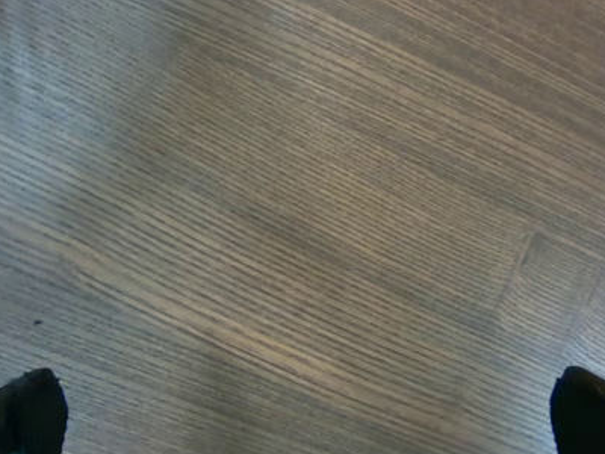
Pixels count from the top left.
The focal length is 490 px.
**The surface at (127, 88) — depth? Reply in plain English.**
Along the camera's viewing axis, the surface at (127, 88) is 7.3 inches out.

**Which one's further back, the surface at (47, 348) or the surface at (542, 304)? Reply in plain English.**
Measured from the camera, the farther of the surface at (47, 348) and the surface at (542, 304) is the surface at (542, 304).

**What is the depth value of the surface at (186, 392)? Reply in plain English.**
The range from the camera to the surface at (186, 392) is 7.3 inches.

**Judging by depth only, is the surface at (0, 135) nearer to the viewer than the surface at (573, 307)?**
yes

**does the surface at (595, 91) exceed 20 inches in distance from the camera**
no

